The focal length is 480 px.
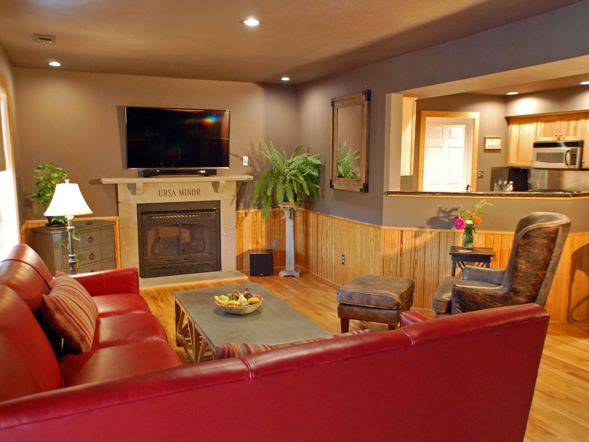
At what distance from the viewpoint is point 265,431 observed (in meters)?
1.49

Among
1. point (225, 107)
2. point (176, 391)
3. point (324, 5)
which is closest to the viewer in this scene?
point (176, 391)

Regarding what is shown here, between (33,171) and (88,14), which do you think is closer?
(88,14)

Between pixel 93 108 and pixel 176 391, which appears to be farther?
pixel 93 108

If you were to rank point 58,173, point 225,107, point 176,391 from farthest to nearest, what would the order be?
point 225,107
point 58,173
point 176,391

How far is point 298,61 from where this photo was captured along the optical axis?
191 inches

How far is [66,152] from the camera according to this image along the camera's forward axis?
546 cm

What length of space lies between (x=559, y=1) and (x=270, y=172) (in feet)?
12.0

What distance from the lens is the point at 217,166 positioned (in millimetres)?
6119

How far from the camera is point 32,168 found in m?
5.29

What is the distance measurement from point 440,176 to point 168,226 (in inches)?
144

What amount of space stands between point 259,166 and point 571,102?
4124mm

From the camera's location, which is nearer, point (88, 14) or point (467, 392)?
point (467, 392)

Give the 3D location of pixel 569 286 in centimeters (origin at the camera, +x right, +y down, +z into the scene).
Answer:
(243, 58, 427)

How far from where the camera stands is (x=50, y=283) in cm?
305

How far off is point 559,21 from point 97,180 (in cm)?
484

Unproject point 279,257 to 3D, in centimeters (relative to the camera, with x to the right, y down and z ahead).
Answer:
(-21, 51, 663)

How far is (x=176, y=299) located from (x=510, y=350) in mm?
2535

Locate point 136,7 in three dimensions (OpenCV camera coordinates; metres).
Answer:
(-1.02, -1.38, 3.06)

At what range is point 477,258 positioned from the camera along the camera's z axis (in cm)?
411

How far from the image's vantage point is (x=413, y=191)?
4.91m

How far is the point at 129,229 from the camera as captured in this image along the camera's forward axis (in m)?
5.75

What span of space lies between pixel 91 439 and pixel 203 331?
1.69 m
